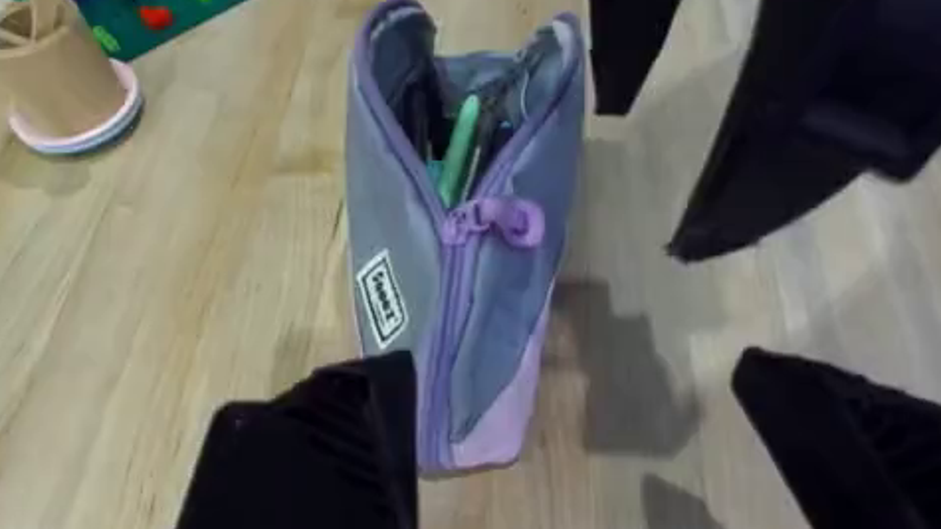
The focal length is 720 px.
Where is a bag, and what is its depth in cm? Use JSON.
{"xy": [454, 264], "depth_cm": 27.2}
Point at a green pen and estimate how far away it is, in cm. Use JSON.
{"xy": [468, 113], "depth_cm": 38.1}
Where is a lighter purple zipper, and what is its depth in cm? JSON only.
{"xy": [454, 222], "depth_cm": 27.2}
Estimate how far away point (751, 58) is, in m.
0.176
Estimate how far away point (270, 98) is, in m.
0.458
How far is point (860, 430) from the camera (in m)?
0.134
